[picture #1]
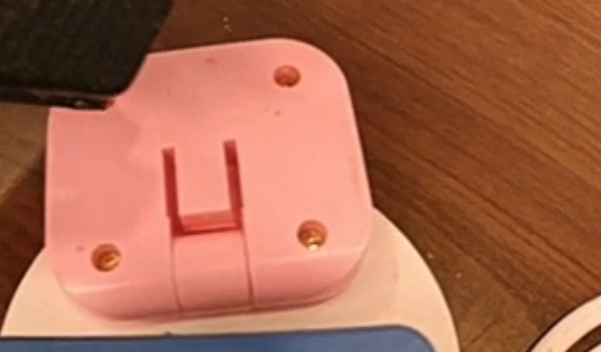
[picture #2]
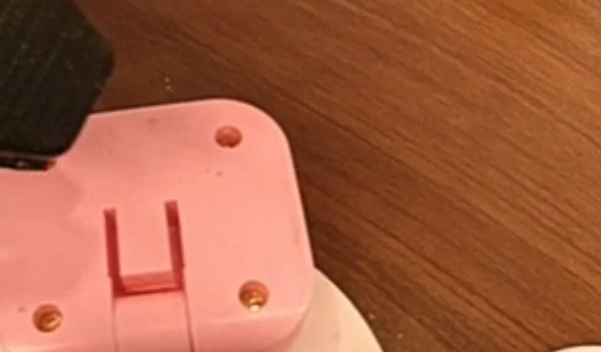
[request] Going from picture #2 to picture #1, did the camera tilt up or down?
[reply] down
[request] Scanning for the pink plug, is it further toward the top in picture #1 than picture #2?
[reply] yes
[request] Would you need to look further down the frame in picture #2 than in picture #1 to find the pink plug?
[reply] yes
